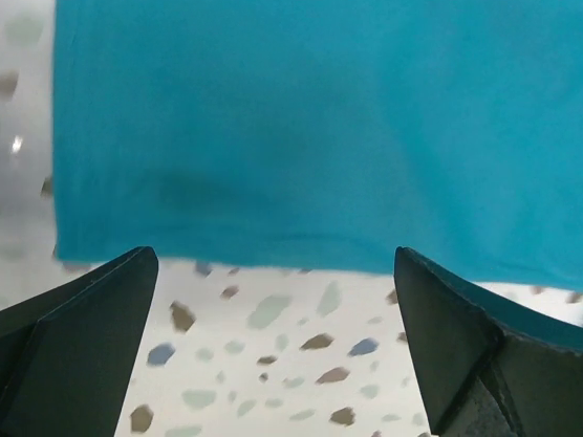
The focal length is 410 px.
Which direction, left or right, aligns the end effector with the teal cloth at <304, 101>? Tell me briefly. Should be right.
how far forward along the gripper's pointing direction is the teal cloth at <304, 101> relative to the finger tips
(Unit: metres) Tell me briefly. 0.076 metres from the fingertips.
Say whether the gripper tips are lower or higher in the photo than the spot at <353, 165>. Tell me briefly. The gripper tips are lower in the photo.
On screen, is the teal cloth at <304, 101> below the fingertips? No.
